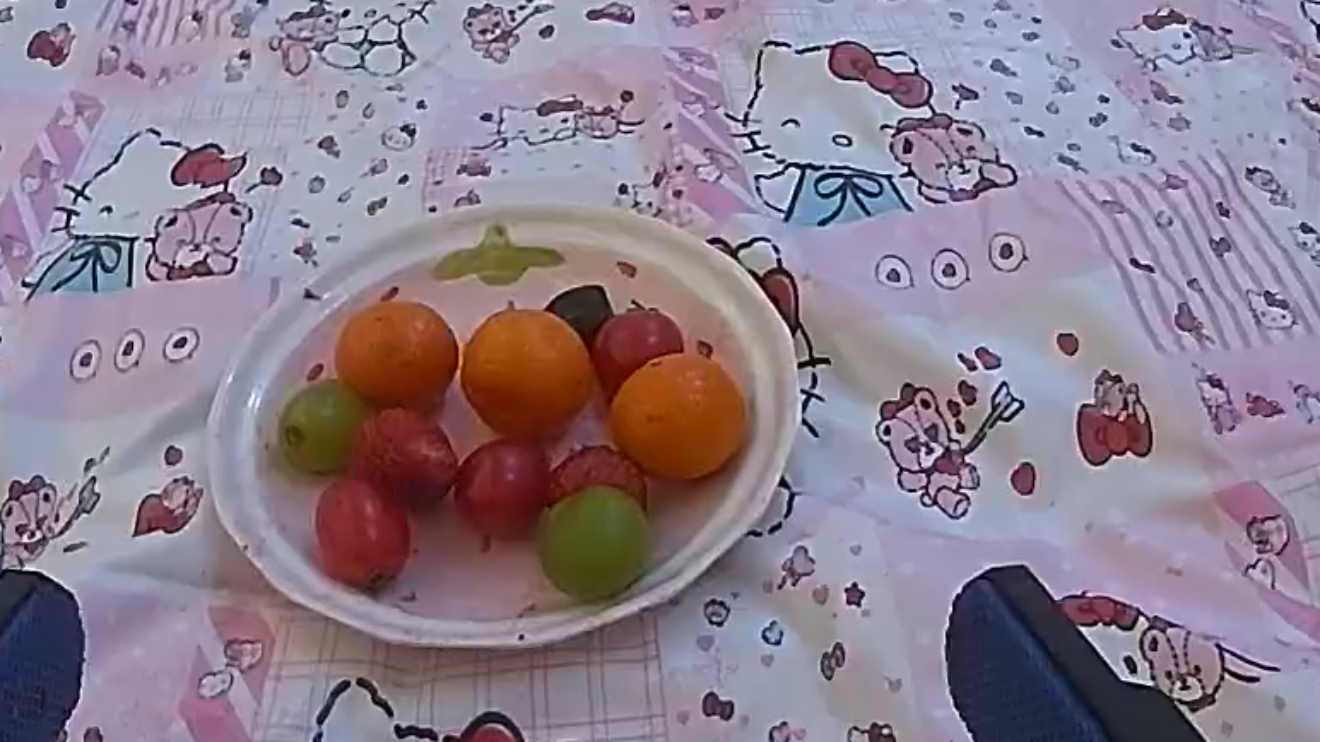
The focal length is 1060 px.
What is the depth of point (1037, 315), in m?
0.335
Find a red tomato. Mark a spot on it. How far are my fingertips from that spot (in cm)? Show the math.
Where the fingertips would meet: pixel (521, 568), depth ≈ 12.9 cm
Red tomato: pixel (361, 525), depth ≈ 31.3 cm
Forward = object depth − fingertip depth = 31.3 − 12.9 = 18.4 cm
Right of the fingertips ≈ -4.7 cm
Down from the fingertips ≈ 3.9 cm
Straight-line distance = √(forward² + right² + down²) = √(18.4² + (-4.7)² + 3.9²) = 19.4 cm
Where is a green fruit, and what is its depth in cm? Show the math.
Pixel: (589, 541)
Opposite edges: (546, 575), (642, 511)
Size in the image = √((642 − 546)² + (575 − 511)²) = 115 px
Real size ≈ 3.3 cm
Depth = focal length × real size ÷ size in the image = 1060 × 3.3 ÷ 115 = 30.4 cm
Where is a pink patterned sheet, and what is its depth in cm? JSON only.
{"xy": [1225, 247], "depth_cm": 33.2}
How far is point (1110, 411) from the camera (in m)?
0.304
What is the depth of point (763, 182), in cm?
42.2
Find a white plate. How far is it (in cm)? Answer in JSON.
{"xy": [455, 594], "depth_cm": 31.5}
